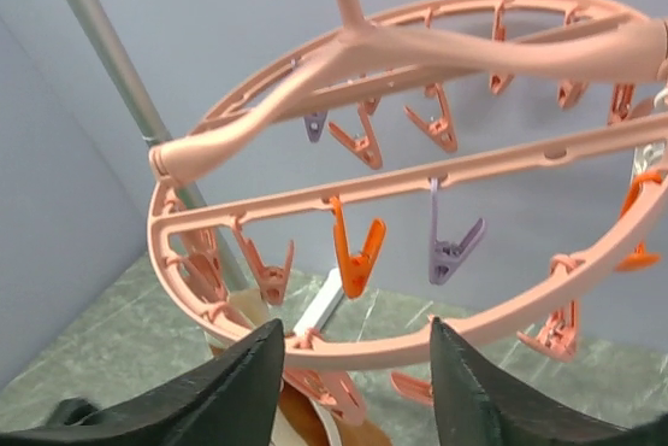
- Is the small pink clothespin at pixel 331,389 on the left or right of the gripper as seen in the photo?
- left
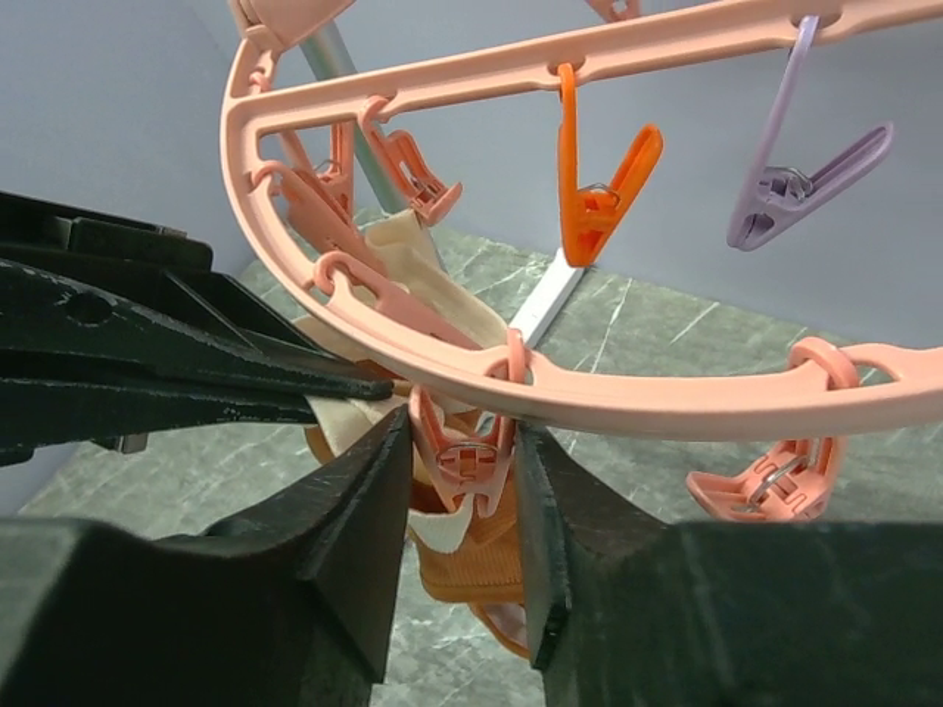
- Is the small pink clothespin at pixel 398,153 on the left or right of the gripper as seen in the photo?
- left
